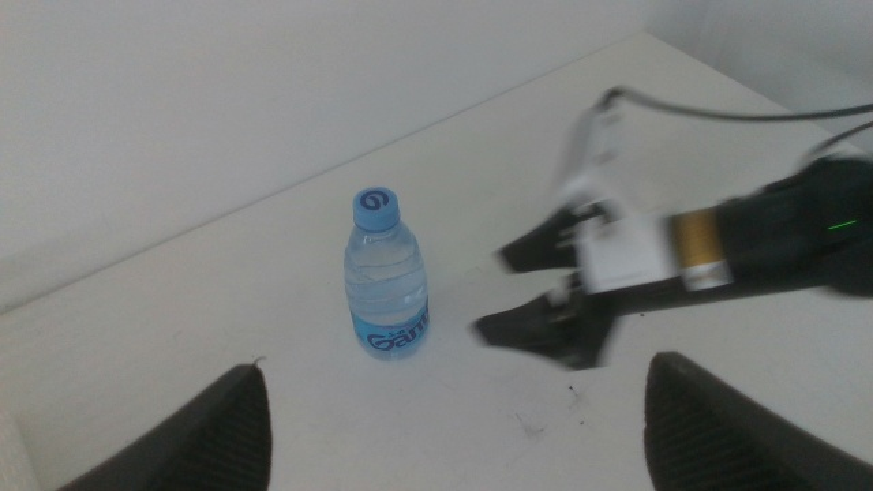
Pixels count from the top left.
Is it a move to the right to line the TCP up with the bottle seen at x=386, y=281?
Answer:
No.
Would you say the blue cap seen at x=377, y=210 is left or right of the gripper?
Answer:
Pretty sure it's left.
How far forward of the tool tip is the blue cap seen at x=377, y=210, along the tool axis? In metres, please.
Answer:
0.295 m from the fingertips.
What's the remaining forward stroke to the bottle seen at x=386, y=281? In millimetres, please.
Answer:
The bottle seen at x=386, y=281 is 310 mm ahead.
